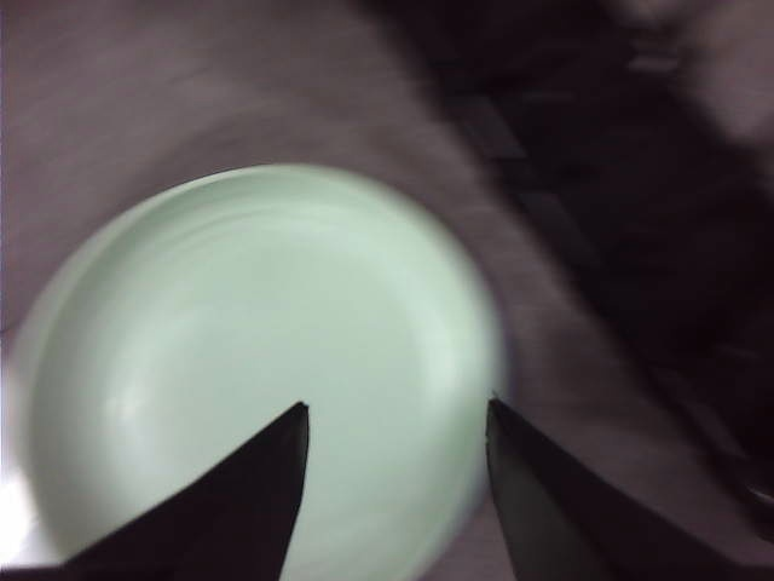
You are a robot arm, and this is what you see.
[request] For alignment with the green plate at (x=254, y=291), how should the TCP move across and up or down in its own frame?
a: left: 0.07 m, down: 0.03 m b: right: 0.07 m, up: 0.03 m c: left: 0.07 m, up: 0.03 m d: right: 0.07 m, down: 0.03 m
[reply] a
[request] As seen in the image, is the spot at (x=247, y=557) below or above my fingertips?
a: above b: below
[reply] b
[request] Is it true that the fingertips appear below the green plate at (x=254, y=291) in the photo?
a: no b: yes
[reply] b
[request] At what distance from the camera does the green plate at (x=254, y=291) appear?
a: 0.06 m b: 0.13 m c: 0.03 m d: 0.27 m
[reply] d
